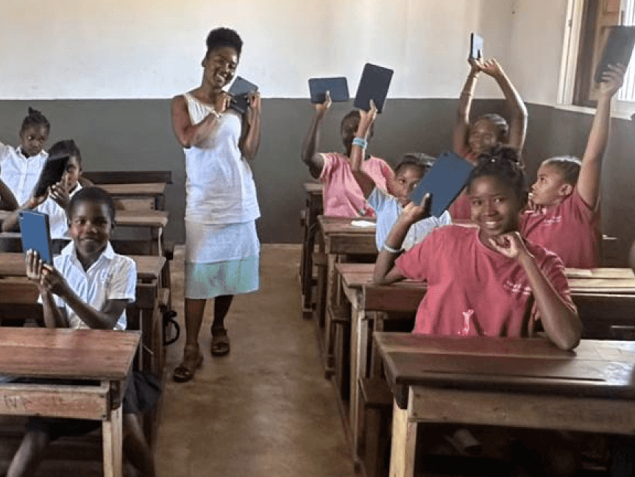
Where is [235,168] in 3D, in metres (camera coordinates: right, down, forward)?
(-0.44, -0.37, 3.46)

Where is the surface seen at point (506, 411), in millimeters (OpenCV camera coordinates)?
(487, 465, 2029)

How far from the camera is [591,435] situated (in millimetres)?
2872

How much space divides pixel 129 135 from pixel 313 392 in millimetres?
3402

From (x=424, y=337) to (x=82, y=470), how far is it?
59.3 inches

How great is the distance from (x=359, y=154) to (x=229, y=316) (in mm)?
1427

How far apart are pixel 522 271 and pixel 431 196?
516mm

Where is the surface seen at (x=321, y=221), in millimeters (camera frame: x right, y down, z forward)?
(-7, -107, 3911)

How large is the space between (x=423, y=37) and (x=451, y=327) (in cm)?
423

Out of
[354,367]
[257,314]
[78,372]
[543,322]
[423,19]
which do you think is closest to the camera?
[78,372]

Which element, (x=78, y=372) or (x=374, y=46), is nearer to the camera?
(x=78, y=372)

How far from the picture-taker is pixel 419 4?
6022mm

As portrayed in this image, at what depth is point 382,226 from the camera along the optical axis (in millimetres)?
3566

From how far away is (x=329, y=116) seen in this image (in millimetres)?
6099

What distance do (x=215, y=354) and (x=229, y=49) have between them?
1774mm

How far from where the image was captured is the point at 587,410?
2.04m

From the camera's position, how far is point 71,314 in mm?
2478

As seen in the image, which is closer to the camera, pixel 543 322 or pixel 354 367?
pixel 543 322

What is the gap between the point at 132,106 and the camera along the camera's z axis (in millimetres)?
5921

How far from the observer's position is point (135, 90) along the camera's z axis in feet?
19.4

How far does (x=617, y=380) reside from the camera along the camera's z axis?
205 cm

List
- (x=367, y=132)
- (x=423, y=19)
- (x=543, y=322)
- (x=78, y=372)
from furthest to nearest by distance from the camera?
1. (x=423, y=19)
2. (x=367, y=132)
3. (x=543, y=322)
4. (x=78, y=372)

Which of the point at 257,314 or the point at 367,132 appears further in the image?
the point at 257,314
